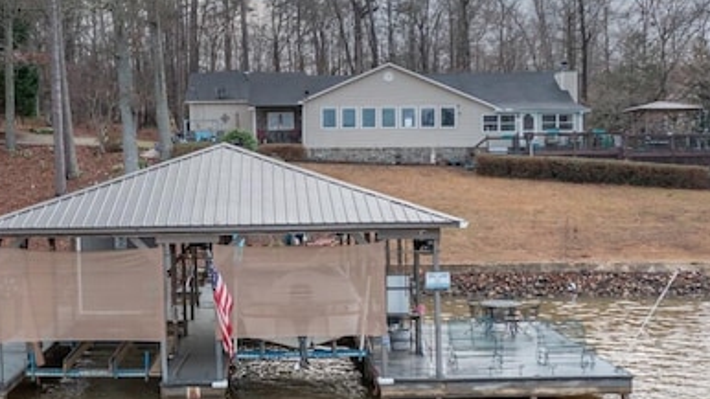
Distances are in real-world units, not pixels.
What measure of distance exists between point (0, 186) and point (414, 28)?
1468 inches

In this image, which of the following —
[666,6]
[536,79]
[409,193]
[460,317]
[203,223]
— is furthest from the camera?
[666,6]

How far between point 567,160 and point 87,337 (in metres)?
25.9

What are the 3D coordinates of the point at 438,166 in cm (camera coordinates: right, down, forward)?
(371, -149, 3854)

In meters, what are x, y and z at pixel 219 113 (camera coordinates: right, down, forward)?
(-7.28, -4.66, 44.98)

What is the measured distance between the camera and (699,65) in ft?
149

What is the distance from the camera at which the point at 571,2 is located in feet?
193

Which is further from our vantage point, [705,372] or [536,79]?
[536,79]

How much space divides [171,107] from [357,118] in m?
25.1

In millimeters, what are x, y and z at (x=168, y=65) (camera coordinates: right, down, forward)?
(-13384, -9640, 59577)

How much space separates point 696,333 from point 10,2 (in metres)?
23.7

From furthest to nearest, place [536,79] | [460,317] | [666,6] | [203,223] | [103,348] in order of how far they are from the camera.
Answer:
1. [666,6]
2. [536,79]
3. [460,317]
4. [103,348]
5. [203,223]

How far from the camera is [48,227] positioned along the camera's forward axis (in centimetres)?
1198

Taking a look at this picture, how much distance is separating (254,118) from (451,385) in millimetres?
33017

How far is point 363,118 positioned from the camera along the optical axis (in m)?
39.9

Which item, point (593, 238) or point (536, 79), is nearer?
point (593, 238)

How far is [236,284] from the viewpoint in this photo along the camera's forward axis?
12.5m

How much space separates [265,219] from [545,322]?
6782mm

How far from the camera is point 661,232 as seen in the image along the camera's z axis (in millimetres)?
27057

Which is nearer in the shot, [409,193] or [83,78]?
[409,193]

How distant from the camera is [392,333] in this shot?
15.5m

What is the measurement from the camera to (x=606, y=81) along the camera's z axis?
52.0 meters

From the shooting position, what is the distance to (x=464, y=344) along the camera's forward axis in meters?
14.9
